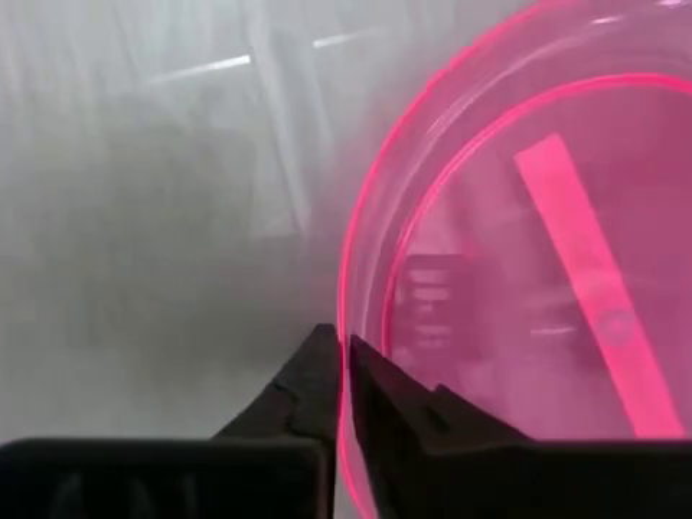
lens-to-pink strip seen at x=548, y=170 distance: 11.9 cm
